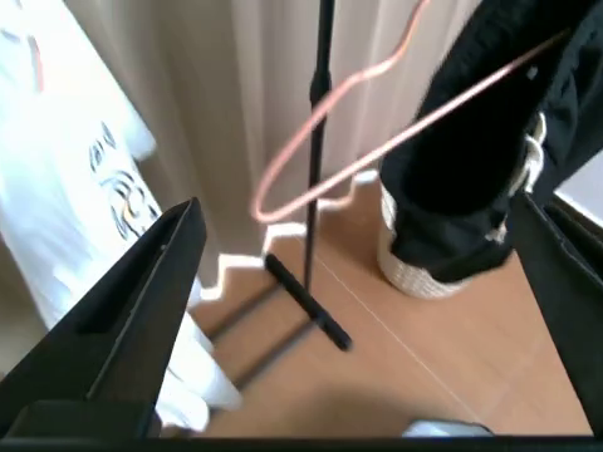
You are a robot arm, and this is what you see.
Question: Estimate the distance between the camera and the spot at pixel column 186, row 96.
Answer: 2.6 ft

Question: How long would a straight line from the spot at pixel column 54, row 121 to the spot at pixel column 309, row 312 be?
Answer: 3.2 ft

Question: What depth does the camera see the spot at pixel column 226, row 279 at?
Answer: 4.3 ft

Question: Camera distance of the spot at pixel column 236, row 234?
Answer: 4.0 ft

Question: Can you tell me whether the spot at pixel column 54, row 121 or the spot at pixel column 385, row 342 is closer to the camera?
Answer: The spot at pixel column 54, row 121

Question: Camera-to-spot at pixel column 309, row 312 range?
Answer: 4.1 ft

